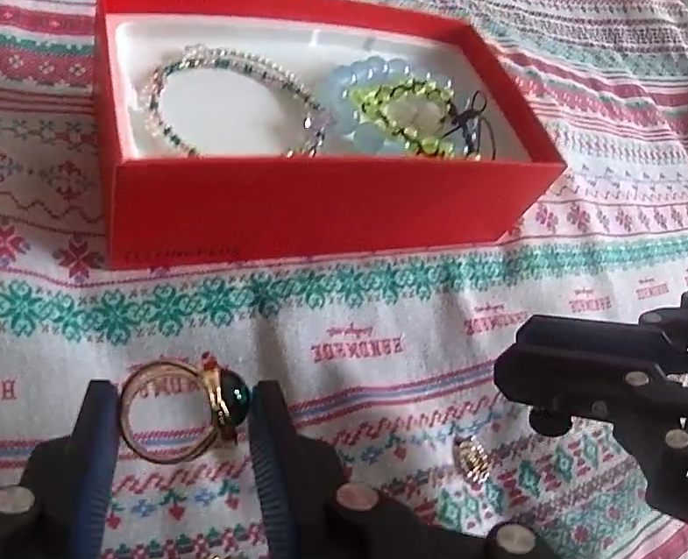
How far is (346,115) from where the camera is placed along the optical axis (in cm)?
19.1

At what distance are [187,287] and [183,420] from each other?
1.76 inches

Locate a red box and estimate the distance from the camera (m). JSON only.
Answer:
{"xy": [291, 211], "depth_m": 0.171}

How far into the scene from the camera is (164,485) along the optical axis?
0.468 ft

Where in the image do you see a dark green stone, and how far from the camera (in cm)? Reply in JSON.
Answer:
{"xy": [194, 413], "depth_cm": 15.9}

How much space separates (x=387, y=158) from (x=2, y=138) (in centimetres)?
13.4

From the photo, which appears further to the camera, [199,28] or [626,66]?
[626,66]

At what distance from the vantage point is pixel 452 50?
0.24m

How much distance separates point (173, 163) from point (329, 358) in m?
0.09

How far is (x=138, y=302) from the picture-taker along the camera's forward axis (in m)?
0.17

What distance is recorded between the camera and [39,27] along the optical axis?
0.636ft

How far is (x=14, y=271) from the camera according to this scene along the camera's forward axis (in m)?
0.14

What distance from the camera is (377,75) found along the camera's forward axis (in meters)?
0.21

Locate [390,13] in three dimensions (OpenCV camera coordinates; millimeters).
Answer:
(27, -116, 222)

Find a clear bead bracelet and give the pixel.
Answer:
[229, 97]

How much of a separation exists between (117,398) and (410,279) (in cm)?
13.4

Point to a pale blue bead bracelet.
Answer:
[352, 81]

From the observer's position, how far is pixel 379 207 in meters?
0.19

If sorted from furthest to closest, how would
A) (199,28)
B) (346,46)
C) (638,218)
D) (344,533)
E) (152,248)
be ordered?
1. (638,218)
2. (346,46)
3. (199,28)
4. (152,248)
5. (344,533)

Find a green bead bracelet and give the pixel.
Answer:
(414, 106)

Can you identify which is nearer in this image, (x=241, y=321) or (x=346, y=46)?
(x=241, y=321)

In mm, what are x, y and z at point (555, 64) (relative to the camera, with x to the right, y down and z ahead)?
(171, -156, 369)
